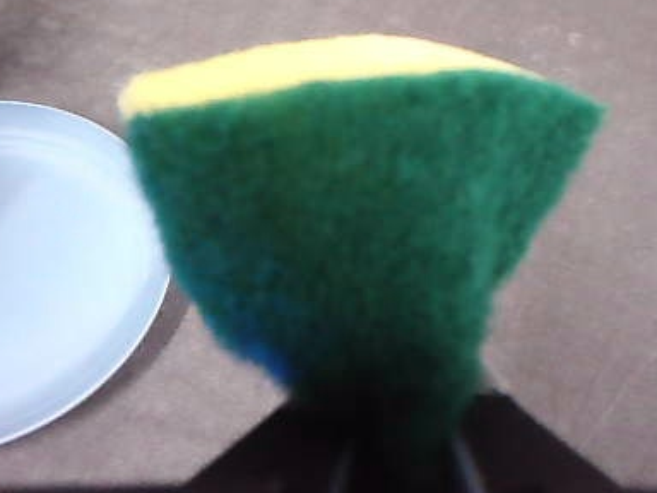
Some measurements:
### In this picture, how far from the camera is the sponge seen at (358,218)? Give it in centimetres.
8 centimetres

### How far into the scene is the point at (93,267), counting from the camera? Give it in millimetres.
425 millimetres

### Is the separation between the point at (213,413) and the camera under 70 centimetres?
Yes

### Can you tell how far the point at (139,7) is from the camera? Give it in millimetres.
528 millimetres

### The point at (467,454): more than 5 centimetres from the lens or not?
Yes

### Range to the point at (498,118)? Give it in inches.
3 inches

